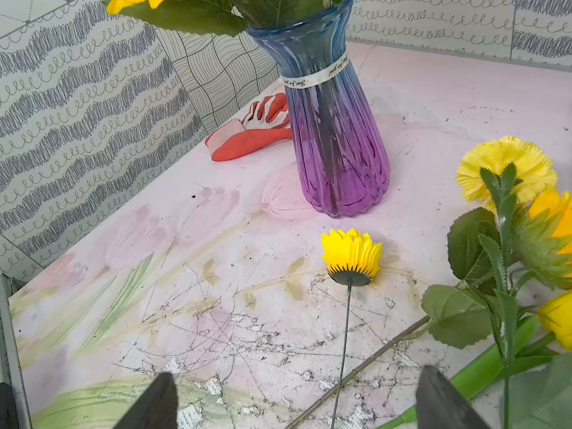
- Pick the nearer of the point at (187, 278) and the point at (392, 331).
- the point at (392, 331)
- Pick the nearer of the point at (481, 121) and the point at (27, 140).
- the point at (481, 121)
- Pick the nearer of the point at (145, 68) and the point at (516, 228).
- the point at (516, 228)
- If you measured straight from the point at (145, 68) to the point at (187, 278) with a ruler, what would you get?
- 34.4 centimeters
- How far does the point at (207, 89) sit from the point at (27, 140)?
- 29.3 centimeters
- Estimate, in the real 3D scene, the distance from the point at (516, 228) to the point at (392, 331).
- 13.1 centimeters
